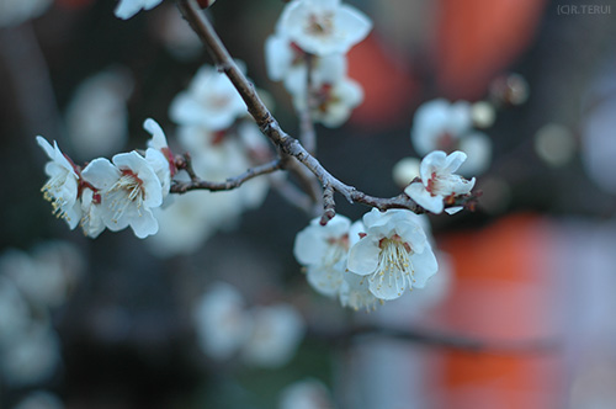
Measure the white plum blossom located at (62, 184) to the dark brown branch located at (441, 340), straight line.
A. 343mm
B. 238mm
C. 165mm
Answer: C.
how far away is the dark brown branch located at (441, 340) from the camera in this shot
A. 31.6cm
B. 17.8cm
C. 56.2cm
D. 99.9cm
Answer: A.
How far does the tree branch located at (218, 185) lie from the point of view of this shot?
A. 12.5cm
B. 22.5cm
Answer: B.
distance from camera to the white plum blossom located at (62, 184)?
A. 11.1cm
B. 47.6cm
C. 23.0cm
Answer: C.
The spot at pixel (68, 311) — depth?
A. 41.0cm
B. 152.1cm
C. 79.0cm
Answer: A.
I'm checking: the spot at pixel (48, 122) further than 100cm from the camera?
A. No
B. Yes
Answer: A.
